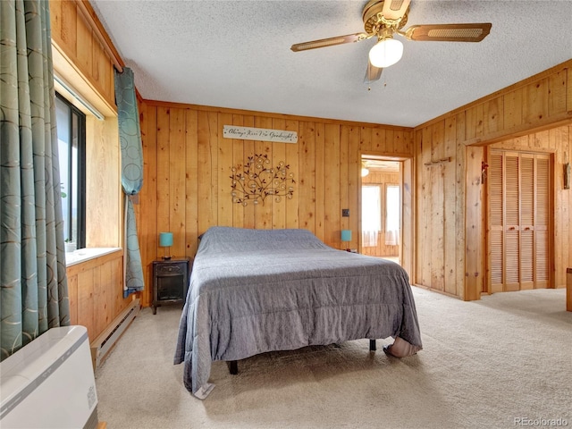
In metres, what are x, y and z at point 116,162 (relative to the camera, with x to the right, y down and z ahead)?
(-1.58, -0.49, 2.64)

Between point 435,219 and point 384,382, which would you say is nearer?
point 384,382

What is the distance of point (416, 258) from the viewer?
4465 mm

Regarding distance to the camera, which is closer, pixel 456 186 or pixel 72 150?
pixel 72 150

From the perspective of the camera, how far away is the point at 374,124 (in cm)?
438

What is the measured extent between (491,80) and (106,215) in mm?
4091

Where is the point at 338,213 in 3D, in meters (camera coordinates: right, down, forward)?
(0.77, -0.02, 4.18)

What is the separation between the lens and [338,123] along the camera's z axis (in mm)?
4207

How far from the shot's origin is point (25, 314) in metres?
1.03

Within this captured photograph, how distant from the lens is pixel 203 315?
1626mm

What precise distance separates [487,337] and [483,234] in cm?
187

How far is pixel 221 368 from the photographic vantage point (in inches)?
77.7

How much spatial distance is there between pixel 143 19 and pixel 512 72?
336 cm

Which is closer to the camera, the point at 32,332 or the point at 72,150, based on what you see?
the point at 32,332

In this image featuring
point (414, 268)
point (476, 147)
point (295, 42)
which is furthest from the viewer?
point (414, 268)

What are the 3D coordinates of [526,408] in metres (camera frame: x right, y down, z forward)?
(1.31, 1.06, 1.54)

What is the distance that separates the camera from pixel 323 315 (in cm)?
189

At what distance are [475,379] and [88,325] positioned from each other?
8.76ft

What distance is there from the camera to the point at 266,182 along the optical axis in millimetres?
3869

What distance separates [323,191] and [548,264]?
3.59 m

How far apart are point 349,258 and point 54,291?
1.89 metres

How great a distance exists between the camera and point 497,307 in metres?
3.37

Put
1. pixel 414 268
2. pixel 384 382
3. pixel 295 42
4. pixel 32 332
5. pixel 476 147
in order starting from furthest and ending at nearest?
pixel 414 268, pixel 476 147, pixel 295 42, pixel 384 382, pixel 32 332
